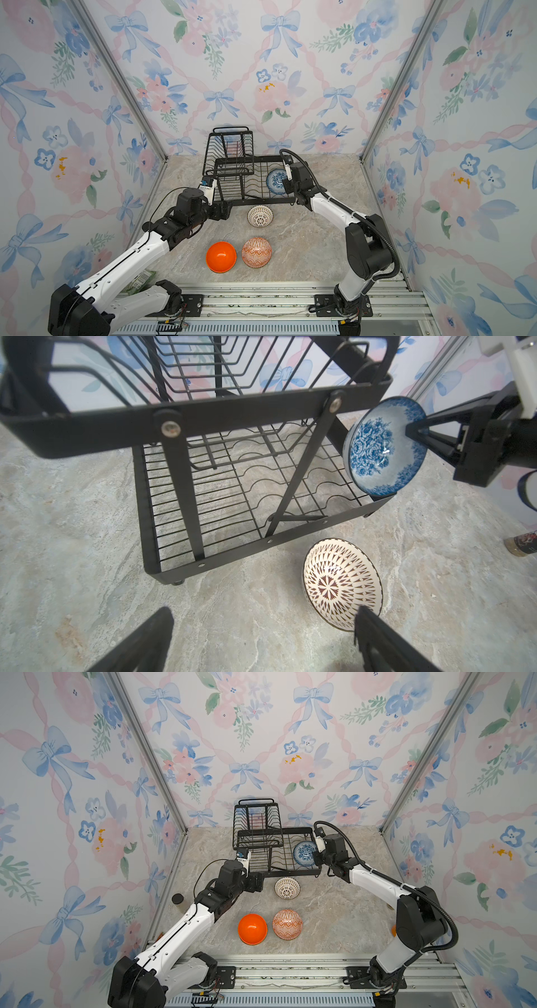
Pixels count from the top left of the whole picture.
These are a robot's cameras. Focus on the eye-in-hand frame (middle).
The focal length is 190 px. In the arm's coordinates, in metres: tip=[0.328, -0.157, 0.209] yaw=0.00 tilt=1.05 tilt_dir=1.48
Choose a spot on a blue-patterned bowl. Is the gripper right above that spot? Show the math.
Blue-patterned bowl: pixel (377, 449)
Spot straight below the gripper: (240, 632)
Gap right in the image ≈ 0.194 m
Gap up in the image ≈ 0.220 m
Image right, in the arm's axes = (cos(yaw), sin(yaw)) = (cos(0.00), sin(0.00)) = (1.000, 0.000)
Image up, in the arm's axes = (-sin(yaw), cos(yaw)) = (0.000, 1.000)
Move = gap right × image right + gap up × image up = 0.194 × (1.000, 0.000) + 0.220 × (0.000, 1.000) = (0.194, 0.220) m
Goal = tip + move = (0.328, -0.157) + (0.194, 0.220) = (0.522, 0.063) m
Length of the move = √(0.194² + 0.220²) = 0.293 m
Lined up (within 0.02 m)? 0.293 ≥ 0.02, so no
